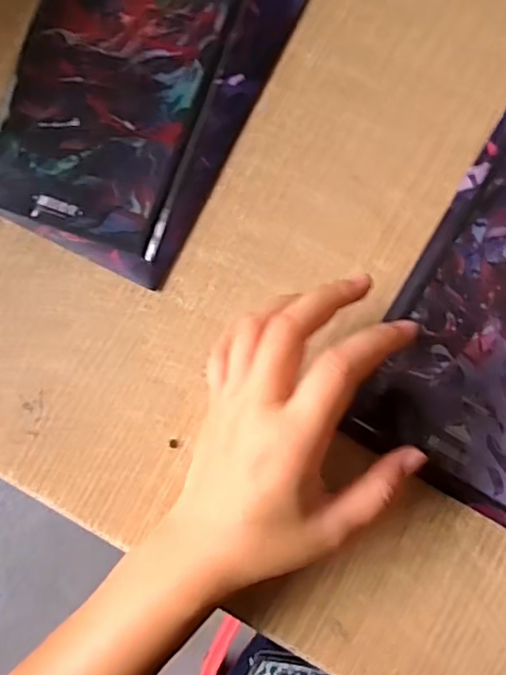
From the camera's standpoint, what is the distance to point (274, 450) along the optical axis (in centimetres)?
23.2

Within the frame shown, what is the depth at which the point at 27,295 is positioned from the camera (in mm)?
326

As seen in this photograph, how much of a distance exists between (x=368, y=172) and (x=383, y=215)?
0.079 ft

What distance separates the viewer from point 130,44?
0.328 m

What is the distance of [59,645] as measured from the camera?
0.285m

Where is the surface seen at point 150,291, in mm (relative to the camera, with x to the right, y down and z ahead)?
(-53, -24, 316)

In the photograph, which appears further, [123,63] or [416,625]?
[123,63]

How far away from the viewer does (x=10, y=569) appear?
111.7 cm

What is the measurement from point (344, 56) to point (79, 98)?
0.471ft

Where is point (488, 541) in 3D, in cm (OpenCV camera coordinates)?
(11.4, 9.8, 27.8)

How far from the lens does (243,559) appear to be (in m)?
0.247

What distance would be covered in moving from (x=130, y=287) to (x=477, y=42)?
0.727 ft

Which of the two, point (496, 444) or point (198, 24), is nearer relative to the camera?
point (496, 444)

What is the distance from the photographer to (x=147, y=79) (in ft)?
1.063

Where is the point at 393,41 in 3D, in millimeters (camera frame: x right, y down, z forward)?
(75, -156, 317)

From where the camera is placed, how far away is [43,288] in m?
0.325

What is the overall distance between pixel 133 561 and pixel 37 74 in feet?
0.858

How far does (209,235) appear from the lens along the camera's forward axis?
0.315m

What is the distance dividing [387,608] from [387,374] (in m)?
0.113

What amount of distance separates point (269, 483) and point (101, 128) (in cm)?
21.1

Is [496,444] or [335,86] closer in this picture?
[496,444]
